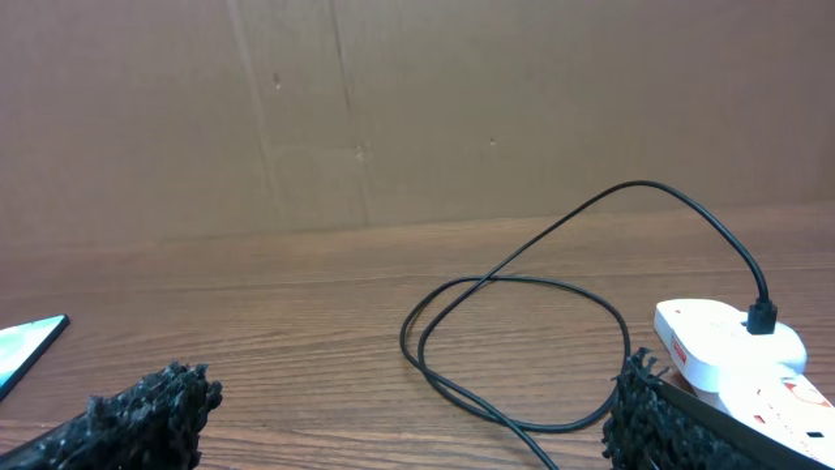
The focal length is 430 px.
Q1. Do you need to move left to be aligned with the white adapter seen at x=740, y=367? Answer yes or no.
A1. No

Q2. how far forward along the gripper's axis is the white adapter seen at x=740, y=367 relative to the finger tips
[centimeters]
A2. Approx. 13.5cm

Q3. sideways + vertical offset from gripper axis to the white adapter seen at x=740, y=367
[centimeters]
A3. Right: 20.5cm, then down: 11.5cm

